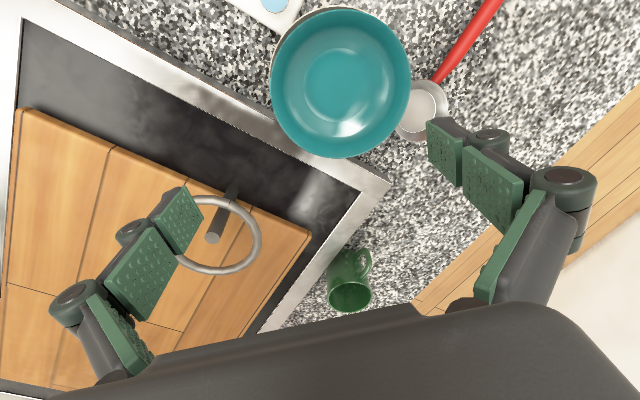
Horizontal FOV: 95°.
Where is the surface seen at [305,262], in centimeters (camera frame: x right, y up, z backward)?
(-2.9, -12.4, -58.3)

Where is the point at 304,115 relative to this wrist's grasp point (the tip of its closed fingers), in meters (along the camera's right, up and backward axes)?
(-0.015, 0.107, -0.255)

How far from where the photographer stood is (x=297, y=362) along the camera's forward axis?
4.4 centimetres

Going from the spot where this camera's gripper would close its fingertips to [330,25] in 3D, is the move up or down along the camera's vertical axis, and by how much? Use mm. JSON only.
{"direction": "up", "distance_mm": 198}

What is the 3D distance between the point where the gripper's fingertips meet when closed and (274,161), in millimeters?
311

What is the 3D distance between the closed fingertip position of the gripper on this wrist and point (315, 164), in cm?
30.4

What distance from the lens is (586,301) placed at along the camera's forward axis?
1764mm

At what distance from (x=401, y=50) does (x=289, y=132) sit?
17.2 centimetres

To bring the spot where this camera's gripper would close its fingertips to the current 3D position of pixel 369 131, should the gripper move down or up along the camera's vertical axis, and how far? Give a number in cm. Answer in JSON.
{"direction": "up", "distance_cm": 8.5}

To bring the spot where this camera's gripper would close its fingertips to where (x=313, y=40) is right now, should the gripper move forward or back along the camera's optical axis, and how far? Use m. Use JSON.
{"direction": "forward", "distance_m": 0.204}

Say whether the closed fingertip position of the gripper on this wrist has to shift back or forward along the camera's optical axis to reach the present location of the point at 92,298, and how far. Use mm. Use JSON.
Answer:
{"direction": "back", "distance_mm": 69}

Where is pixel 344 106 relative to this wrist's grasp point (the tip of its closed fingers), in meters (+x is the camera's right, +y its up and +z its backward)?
(0.043, 0.120, -0.256)

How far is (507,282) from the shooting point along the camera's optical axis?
0.216ft

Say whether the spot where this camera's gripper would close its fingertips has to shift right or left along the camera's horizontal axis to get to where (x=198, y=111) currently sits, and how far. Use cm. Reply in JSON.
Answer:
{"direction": "left", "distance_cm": 16.9}

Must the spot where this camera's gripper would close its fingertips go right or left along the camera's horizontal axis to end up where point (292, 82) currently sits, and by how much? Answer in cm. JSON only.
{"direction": "left", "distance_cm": 3.0}

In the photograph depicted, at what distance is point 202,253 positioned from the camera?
0.531 metres

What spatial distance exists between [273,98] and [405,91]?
17.1cm

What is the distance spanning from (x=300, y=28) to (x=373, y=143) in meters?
0.172

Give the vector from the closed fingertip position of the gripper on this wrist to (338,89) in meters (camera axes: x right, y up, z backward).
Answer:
(0.034, 0.140, -0.243)

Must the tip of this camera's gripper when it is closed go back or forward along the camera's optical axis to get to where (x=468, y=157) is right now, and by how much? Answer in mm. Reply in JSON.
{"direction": "back", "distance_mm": 50}
